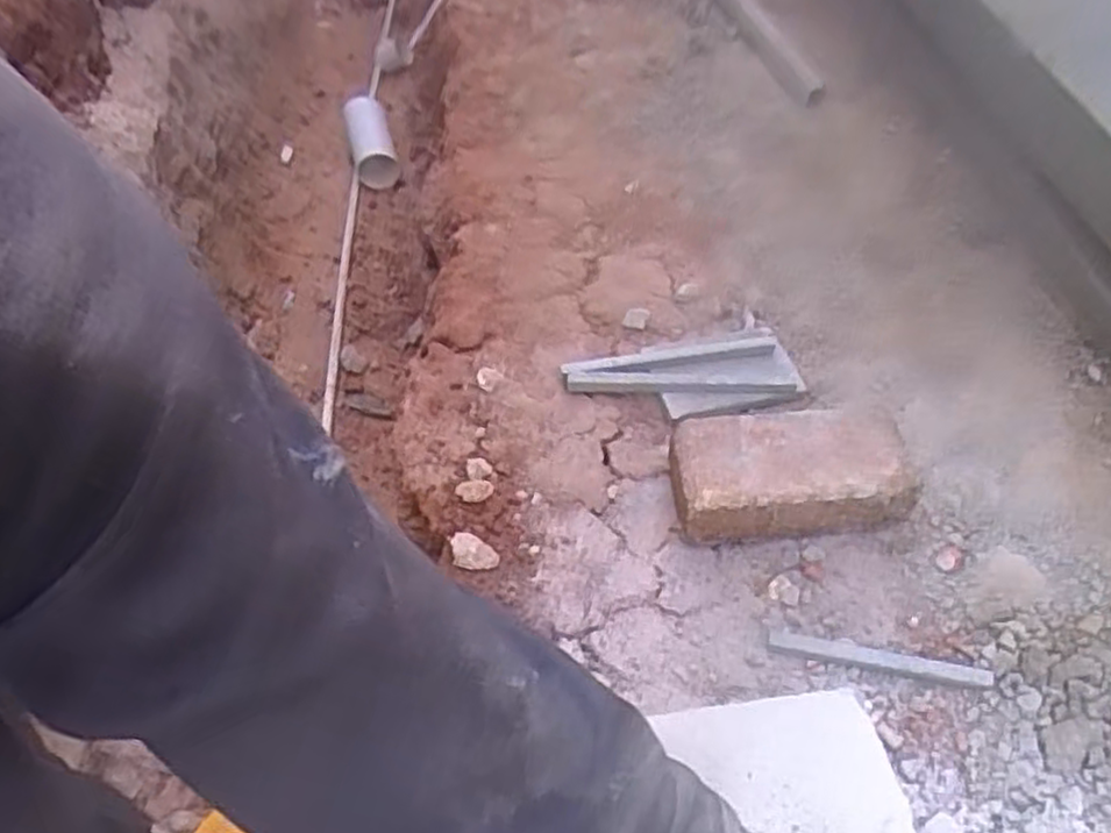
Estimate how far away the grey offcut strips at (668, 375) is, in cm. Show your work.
Edges: (568, 391), (788, 355)
Real size ≈ 22.8 cm
Size in pixels = √((788 − 568)² + (391 − 355)²) = 223 px
Focal length ≈ 830 px
Distance = focal length × real size ÷ size in pixels = 830 × 22.8 ÷ 223 = 84.9 cm
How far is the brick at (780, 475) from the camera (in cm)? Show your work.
Edges: (672, 488), (916, 469)
Real size ≈ 22.2 cm
Size in pixels = √((916 − 672)² + (488 − 469)²) = 245 px
Distance = focal length × real size ÷ size in pixels = 830 × 22.2 ÷ 245 = 75.2 cm
